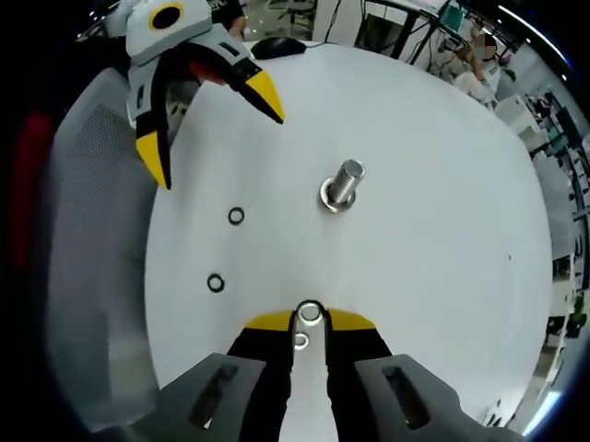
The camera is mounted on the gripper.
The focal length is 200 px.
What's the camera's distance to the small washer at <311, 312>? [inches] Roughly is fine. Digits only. 5
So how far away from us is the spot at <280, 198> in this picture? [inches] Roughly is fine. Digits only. 8
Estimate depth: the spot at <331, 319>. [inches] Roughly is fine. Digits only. 4
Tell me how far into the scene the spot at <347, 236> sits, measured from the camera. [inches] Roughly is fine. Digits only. 8
